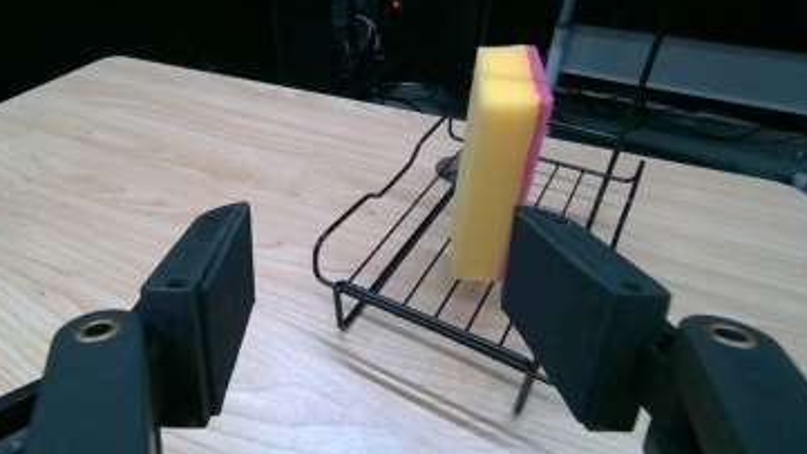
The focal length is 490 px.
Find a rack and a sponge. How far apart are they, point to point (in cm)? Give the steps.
Rack: pixel (383, 271), depth ≈ 32.7 cm
Sponge: pixel (508, 106), depth ≈ 20.8 cm
Offset in the image plane ≈ 9.3 cm
Depth offset = 32.7 - 20.8 = 11.9 cm
Total distance = sqrt(offset in the image plane^2 + depth offset^2) = sqrt(9.3^2 + 11.9^2) = 15.1 cm
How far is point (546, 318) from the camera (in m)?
0.09
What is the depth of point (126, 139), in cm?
49.9
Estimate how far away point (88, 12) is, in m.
1.23
